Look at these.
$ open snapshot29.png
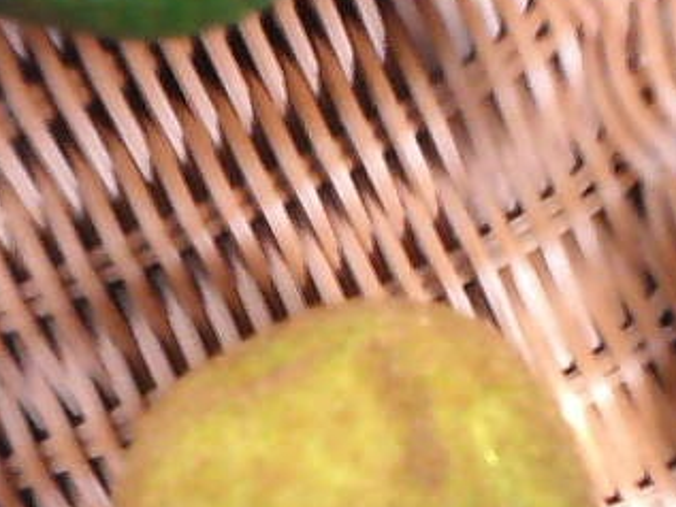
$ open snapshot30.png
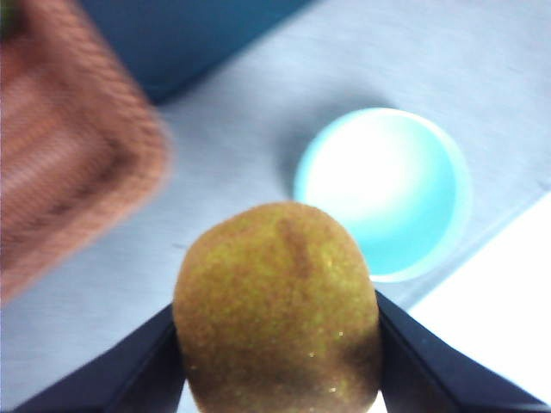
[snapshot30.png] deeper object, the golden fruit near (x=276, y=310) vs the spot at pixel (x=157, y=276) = The spot at pixel (x=157, y=276)
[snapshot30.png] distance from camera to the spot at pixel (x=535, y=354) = 349 millimeters
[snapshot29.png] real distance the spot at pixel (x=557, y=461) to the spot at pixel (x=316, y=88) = 62 millimeters
